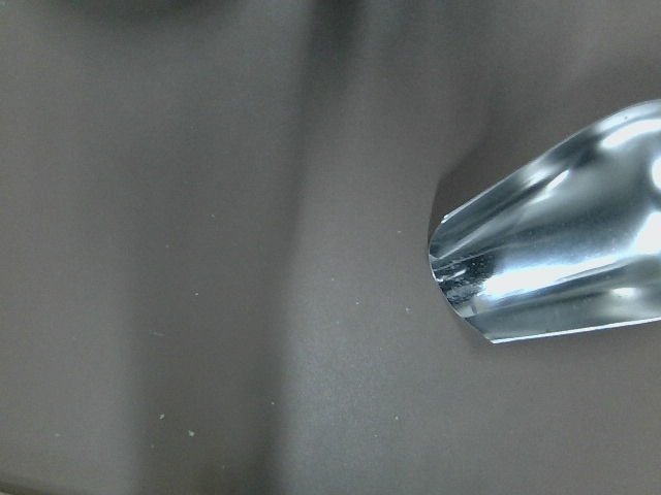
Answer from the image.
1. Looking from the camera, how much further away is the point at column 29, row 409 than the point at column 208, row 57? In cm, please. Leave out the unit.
3.8
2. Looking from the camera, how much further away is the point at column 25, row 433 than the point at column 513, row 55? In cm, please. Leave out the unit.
4.7
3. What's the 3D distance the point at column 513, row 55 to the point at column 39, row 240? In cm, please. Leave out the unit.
26.7
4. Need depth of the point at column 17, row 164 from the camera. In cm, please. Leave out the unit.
25.5
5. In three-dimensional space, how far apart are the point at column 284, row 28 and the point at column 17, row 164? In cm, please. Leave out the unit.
16.0
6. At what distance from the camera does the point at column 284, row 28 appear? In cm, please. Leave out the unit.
23.8
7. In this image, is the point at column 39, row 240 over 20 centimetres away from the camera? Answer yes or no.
yes
